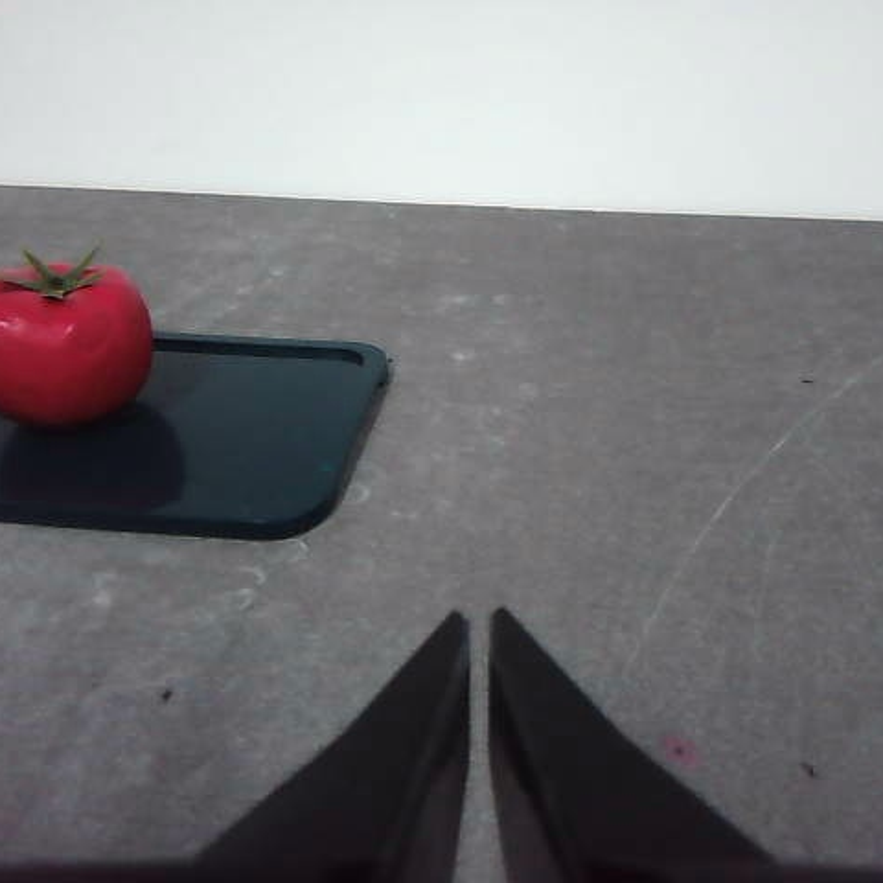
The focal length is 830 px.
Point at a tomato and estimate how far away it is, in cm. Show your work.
Position in the image: (52, 341)
Endpoints: (49, 265), (53, 425)
Span in the image = sqrt((53 - 49)**2 + (425 - 265)**2) = 160 px
True span ~ 7.2 cm
Distance from the camera = focal length * true span / span in the image = 830 * 7.2 / 160 = 37.4 cm
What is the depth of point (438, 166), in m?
0.682
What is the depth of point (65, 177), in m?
0.713
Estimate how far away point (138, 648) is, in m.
0.280
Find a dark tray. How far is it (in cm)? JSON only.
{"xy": [241, 436], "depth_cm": 38.5}
